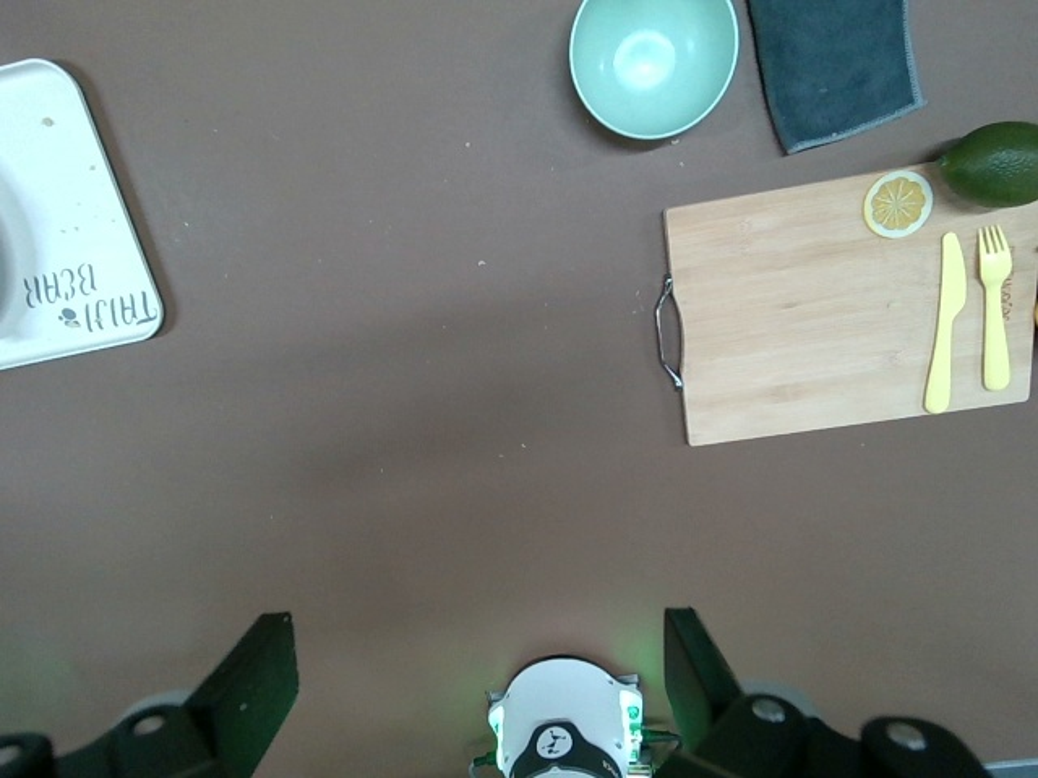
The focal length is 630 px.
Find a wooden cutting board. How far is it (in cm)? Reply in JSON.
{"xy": [808, 312], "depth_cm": 59.3}
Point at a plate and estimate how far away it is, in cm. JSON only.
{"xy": [77, 287], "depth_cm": 63.5}
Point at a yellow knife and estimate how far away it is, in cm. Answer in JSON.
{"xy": [952, 266], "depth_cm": 57.1}
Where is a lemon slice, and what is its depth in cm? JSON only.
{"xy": [899, 201], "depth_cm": 55.6}
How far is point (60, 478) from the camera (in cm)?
70.6
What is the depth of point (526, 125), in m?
0.569
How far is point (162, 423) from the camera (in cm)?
67.8
